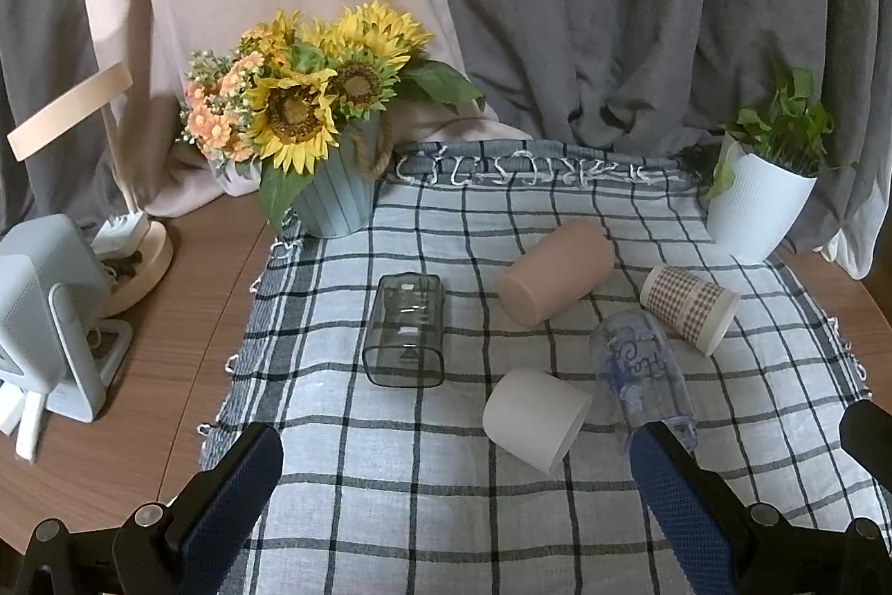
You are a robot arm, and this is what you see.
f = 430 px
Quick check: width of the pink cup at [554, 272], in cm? approx. 6.9 centimetres
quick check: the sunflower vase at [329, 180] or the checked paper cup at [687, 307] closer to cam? the checked paper cup
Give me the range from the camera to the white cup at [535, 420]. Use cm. approx. 28.4 centimetres
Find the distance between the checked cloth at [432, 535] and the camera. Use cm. approx. 28.1 centimetres
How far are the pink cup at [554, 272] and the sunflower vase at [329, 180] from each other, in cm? approx. 26.3 centimetres
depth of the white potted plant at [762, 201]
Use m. approx. 0.417 metres
